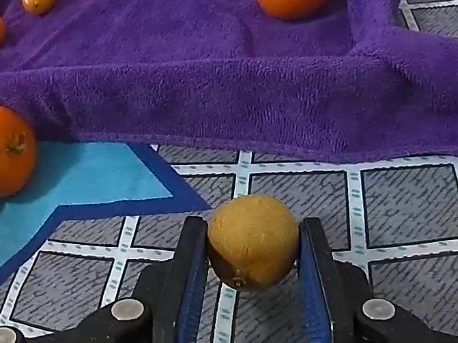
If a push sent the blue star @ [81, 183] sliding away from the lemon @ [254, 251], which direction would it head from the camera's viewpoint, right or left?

Left.

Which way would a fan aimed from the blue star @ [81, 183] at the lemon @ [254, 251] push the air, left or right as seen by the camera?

Right.

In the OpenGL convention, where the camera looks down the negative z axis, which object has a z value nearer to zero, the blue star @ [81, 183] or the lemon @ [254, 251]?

The lemon.

